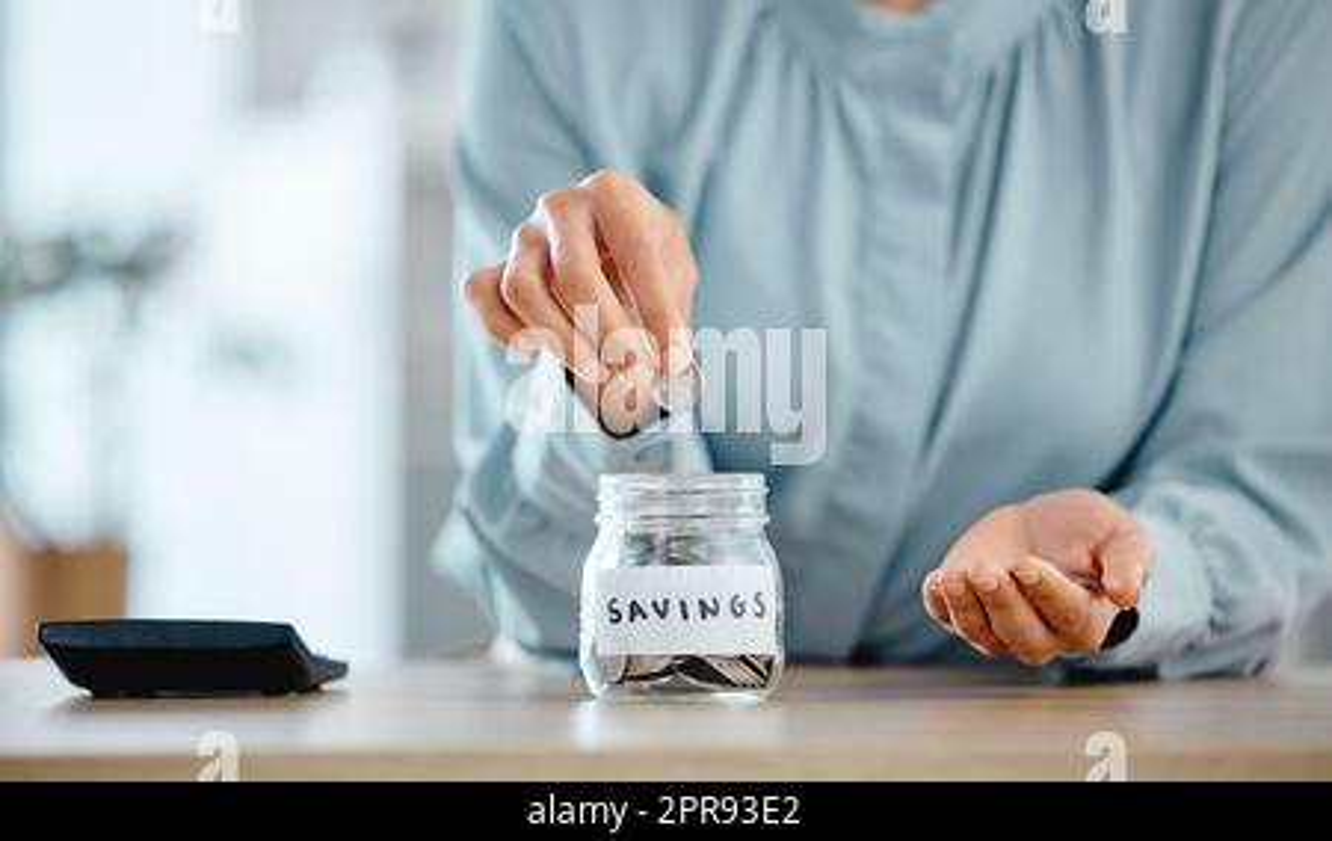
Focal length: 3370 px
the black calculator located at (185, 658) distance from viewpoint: 1.5 m
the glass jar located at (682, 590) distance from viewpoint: 1.4 m
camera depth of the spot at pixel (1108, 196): 1.7 m
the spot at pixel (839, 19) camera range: 1.8 m
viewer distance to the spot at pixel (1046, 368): 1.7 m
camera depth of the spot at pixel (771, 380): 1.8 m
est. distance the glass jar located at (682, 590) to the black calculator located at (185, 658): 0.2 m
